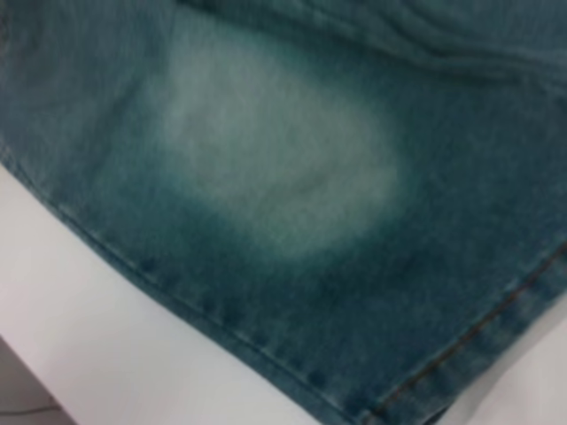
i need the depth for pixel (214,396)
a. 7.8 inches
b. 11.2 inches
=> b.
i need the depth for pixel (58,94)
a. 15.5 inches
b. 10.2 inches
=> a.
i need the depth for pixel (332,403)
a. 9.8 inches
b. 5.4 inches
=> a.
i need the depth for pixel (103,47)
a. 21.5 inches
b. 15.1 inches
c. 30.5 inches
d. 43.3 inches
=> b.
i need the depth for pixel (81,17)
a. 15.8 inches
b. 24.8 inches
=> a.
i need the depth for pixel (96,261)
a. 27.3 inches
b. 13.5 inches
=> b.
